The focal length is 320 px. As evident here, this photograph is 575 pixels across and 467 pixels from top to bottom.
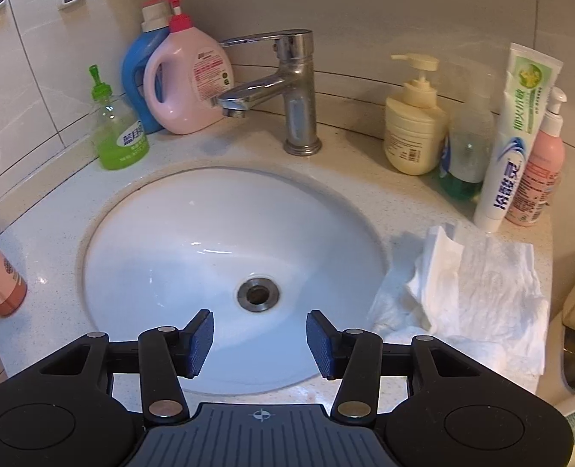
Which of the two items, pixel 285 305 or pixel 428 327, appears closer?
pixel 428 327

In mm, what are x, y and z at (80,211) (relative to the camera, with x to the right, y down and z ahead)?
(-284, -32, 378)

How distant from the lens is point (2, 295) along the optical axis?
242 millimetres

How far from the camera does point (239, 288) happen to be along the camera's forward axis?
0.477 m

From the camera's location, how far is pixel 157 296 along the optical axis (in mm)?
410

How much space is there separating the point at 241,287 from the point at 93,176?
29.9 centimetres

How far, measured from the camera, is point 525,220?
29.1 cm

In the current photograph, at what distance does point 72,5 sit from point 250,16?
0.298 m

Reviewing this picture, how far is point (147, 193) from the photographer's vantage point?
42.9 cm

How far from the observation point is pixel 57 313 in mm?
261

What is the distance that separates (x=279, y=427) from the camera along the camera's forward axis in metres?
0.051

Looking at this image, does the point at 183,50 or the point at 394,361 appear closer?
the point at 394,361

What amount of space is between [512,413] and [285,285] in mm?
429

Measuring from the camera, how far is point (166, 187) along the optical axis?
0.442 meters

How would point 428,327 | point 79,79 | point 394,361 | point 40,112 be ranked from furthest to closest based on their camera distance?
1. point 79,79
2. point 40,112
3. point 428,327
4. point 394,361

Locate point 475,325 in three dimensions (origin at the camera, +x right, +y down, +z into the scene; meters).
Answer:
(0.158, 0.075, 0.228)

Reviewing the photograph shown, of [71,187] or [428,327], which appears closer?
[428,327]

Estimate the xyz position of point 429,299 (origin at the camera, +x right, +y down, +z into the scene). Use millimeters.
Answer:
(108, 49, 225)

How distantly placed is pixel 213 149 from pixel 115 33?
0.967 feet

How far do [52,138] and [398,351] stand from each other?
559 mm

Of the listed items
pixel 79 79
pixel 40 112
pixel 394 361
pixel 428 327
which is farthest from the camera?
pixel 79 79

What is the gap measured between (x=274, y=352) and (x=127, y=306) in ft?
0.619

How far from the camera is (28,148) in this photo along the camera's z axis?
1.233 ft
